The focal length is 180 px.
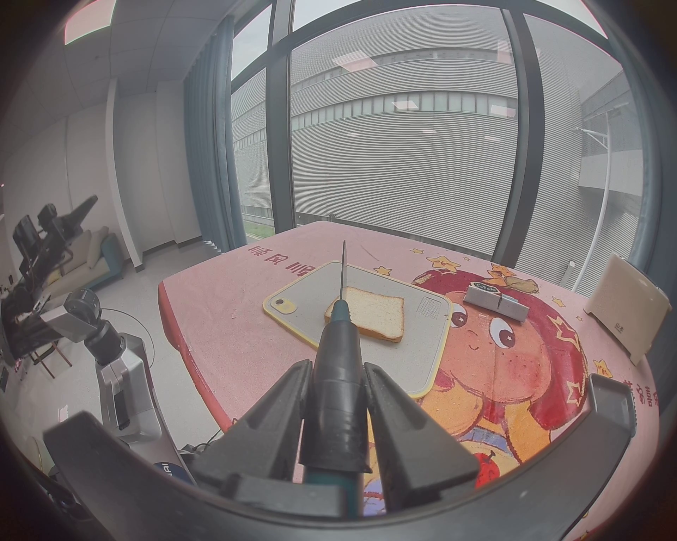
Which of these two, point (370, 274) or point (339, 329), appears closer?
point (339, 329)

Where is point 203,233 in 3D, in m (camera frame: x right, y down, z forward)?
(-2.093, -0.583, 2.486)

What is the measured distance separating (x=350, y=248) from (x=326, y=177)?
0.88m

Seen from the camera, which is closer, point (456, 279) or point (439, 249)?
point (456, 279)

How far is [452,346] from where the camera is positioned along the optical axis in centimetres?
20.3

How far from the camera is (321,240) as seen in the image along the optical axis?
532 millimetres

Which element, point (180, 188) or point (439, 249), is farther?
point (180, 188)

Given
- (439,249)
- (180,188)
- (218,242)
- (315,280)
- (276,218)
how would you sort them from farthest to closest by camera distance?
(180,188) > (218,242) > (276,218) > (439,249) > (315,280)

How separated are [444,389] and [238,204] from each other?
1954 millimetres

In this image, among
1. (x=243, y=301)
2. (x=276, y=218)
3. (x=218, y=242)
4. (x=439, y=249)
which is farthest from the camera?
(x=218, y=242)

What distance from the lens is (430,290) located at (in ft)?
1.03

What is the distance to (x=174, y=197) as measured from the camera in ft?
7.01

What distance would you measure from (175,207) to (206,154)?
148.1 cm

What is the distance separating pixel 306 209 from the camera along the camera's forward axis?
4.505ft

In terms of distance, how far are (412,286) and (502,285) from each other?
8.98 inches

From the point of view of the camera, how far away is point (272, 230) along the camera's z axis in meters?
1.72

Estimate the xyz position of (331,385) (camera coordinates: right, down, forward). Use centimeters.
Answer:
(-0.2, 4.4, 6.4)

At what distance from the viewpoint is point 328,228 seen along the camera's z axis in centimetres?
63.1

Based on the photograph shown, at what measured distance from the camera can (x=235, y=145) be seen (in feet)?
5.25

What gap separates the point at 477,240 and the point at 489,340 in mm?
744

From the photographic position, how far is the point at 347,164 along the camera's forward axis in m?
1.01

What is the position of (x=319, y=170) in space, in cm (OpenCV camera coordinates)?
(-11.4, -67.8, 115.6)

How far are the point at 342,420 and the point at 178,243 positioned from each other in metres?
3.56
